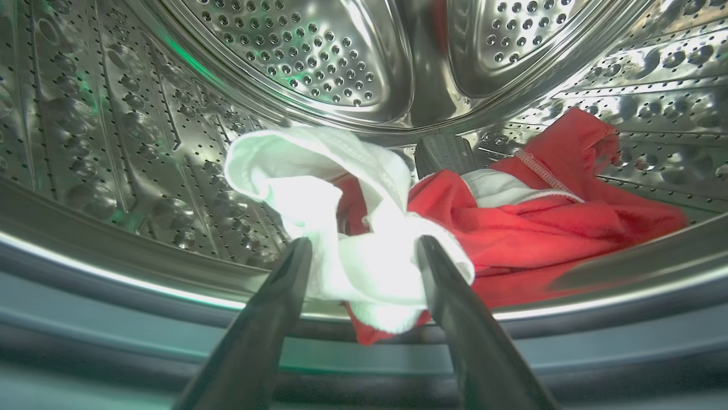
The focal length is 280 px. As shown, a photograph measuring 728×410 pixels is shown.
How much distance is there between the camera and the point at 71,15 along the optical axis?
0.728 feet

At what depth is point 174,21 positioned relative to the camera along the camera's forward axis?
26.6 cm

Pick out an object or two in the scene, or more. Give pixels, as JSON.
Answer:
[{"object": "drum", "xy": [113, 143]}]

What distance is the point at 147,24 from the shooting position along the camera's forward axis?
0.260 meters
